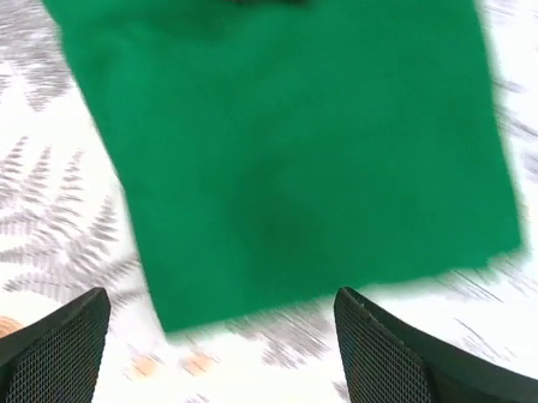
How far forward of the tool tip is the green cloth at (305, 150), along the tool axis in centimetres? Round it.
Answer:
12 centimetres.
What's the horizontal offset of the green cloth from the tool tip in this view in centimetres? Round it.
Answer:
5 centimetres to the right.
